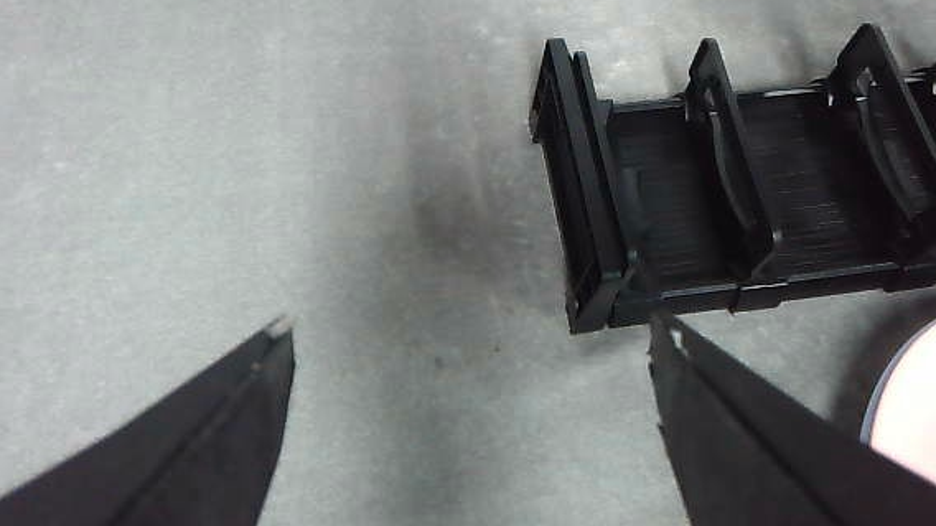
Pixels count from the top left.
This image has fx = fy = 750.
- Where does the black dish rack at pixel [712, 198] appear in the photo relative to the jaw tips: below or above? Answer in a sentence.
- In the photo, the black dish rack at pixel [712, 198] is above the jaw tips.
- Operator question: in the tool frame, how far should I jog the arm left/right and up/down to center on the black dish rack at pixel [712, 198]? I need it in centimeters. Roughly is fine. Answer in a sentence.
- Shift 12cm right and 9cm down.
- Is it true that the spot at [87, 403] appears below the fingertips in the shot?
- Yes.
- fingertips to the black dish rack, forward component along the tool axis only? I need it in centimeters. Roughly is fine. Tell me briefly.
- 26cm forward.
